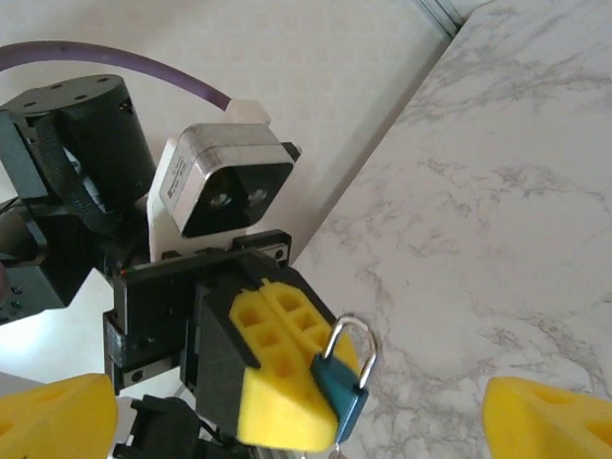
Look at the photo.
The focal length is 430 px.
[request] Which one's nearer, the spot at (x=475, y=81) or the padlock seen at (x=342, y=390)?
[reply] padlock seen at (x=342, y=390)
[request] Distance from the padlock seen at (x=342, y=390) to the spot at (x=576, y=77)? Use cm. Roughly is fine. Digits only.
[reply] 46
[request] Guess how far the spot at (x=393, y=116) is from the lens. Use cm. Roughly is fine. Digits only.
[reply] 82
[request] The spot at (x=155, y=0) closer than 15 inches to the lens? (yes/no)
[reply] No
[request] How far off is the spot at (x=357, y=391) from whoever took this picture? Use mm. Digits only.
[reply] 150
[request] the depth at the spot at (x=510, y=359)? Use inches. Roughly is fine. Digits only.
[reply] 13
